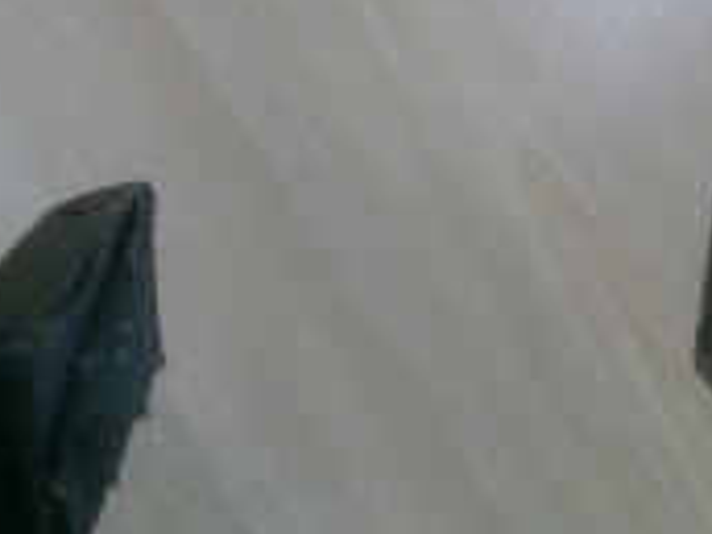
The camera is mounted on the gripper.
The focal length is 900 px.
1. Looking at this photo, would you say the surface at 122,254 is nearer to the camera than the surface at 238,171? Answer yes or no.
yes
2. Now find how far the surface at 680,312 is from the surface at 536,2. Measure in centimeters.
9cm
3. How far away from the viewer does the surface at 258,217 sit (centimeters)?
19cm
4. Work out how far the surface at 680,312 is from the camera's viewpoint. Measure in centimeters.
24cm
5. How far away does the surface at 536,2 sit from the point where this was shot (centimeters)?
25cm
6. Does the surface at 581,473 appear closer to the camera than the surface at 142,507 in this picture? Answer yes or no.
no
